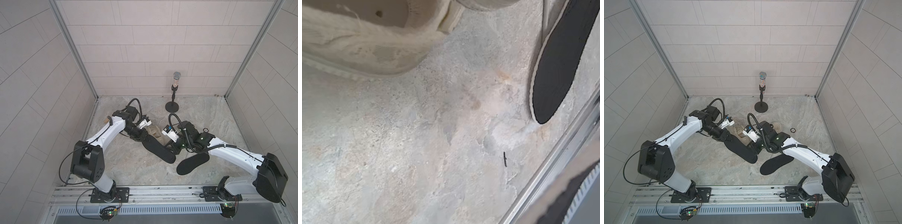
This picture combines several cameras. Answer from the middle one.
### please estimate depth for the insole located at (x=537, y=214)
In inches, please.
About 3.9in.

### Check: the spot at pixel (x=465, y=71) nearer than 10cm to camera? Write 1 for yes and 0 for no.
0

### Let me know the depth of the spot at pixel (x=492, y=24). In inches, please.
Approximately 10.2in.

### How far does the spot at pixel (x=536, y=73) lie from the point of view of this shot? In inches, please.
It's about 11.9in away.

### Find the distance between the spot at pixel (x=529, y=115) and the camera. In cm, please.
Looks like 31.9cm.

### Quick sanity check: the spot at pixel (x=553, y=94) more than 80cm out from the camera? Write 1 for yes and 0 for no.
0

